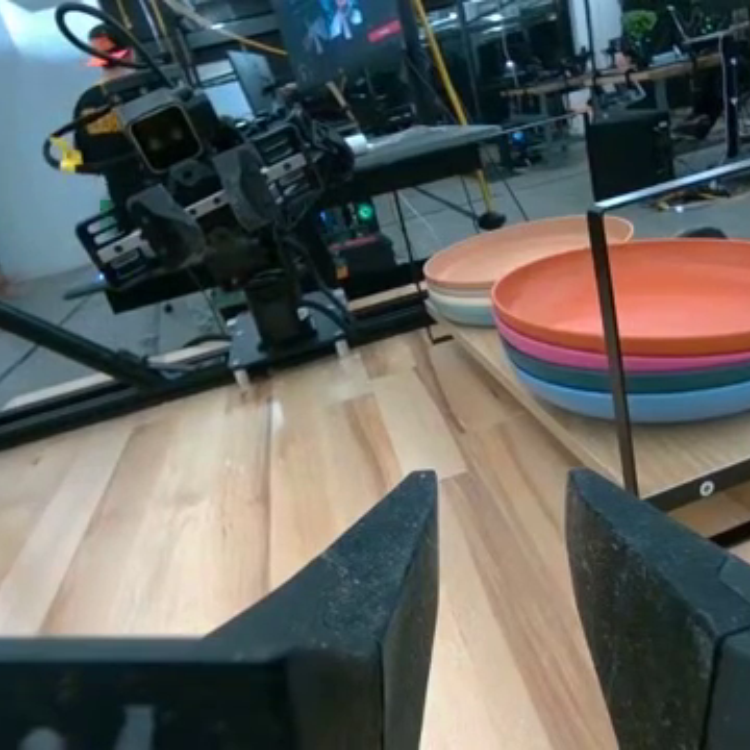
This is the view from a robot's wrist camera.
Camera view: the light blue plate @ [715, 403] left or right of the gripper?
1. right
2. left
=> 1.
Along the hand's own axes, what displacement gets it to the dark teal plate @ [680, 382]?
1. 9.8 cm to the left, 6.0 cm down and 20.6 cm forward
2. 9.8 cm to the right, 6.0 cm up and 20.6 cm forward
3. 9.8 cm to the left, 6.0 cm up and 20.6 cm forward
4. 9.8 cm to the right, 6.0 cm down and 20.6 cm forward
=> 4.
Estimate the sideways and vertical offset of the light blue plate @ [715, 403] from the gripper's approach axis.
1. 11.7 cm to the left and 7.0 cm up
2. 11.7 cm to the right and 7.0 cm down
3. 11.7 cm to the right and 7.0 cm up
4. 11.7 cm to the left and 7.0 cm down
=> 2.
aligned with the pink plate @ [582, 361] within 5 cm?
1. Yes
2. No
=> 2.
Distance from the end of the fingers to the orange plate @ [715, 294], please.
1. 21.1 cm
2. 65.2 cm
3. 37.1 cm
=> 3.
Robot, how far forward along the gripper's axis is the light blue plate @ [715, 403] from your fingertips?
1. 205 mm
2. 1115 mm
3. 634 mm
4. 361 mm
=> 1.
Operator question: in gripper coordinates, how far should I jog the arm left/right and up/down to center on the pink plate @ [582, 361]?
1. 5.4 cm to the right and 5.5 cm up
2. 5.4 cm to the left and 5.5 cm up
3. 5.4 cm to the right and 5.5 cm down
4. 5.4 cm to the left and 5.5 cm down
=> 3.
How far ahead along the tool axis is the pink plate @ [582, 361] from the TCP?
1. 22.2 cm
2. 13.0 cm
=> 1.
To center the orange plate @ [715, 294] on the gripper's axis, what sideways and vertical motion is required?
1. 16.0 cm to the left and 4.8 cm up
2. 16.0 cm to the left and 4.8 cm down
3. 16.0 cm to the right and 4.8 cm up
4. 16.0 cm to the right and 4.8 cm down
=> 4.
